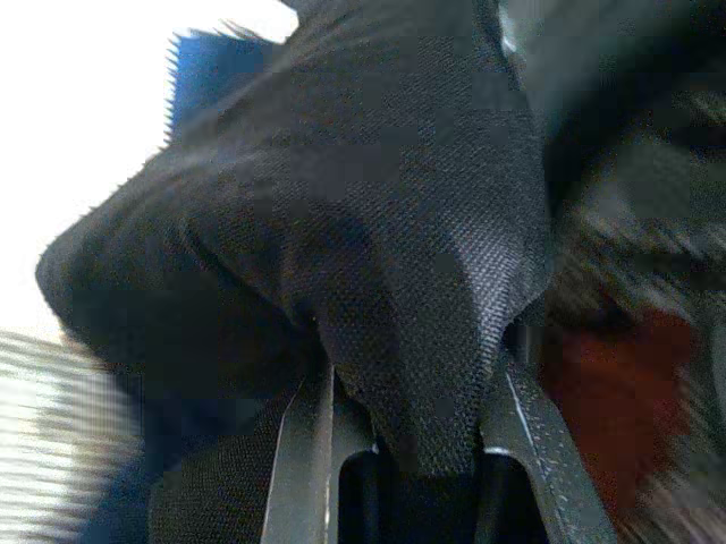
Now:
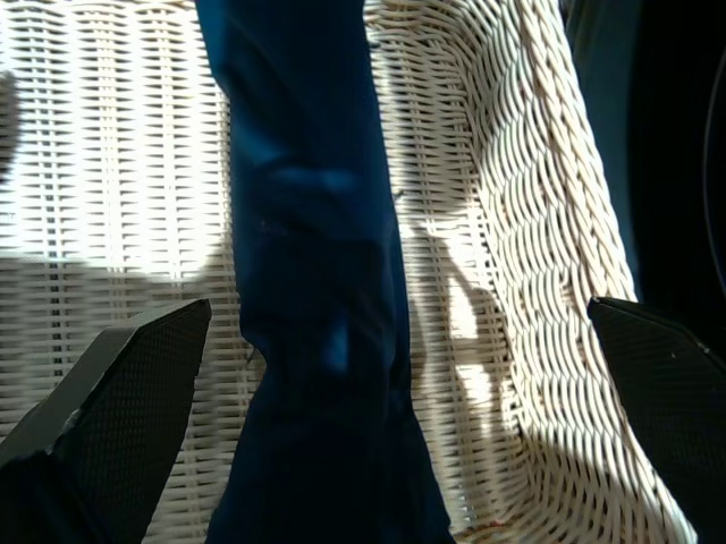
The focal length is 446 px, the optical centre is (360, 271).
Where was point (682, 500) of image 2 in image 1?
on the gripper
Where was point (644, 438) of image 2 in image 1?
on the gripper
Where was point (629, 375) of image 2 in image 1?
on the gripper
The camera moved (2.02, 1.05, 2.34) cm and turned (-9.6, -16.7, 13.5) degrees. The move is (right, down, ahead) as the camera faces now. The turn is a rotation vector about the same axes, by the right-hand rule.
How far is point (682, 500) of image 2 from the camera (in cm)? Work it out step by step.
In image 1: it moves with the camera, so can't triangulate
Estimated depth ~ 7.8 cm
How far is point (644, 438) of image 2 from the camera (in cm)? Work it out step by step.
In image 1: it moves with the camera, so can't triangulate
Estimated depth ~ 8.6 cm
